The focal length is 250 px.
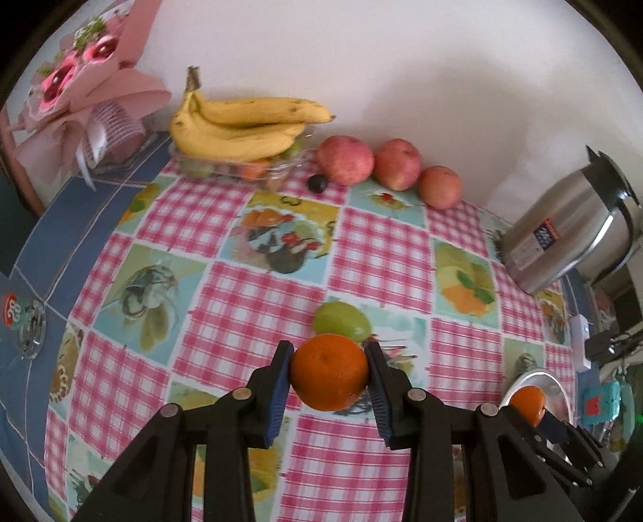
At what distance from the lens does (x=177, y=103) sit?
30.0cm

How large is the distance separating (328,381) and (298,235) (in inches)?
8.05

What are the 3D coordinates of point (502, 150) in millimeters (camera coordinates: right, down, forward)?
(294, -220, 287)

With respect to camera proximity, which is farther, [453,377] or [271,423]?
[453,377]

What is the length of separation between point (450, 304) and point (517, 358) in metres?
0.141

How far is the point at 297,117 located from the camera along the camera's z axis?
0.261 metres

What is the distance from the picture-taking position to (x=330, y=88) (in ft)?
0.903

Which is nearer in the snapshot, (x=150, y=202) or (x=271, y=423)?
(x=271, y=423)

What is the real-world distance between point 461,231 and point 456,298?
131mm

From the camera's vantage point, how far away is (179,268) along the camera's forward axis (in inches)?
9.04

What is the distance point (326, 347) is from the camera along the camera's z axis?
10.1 centimetres

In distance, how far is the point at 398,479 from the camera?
0.172 meters

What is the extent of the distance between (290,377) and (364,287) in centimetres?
17.2

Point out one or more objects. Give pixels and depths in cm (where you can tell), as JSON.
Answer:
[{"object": "green fruit", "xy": [342, 320], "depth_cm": 20.4}, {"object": "dark grape", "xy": [318, 184], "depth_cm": 30.3}, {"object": "pink bouquet", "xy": [80, 92]}]

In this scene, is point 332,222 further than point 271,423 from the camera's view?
Yes

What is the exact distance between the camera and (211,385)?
0.187m

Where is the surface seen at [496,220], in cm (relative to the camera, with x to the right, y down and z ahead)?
(33.4, -12.1, 38.7)

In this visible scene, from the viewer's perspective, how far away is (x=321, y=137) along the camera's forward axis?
346mm
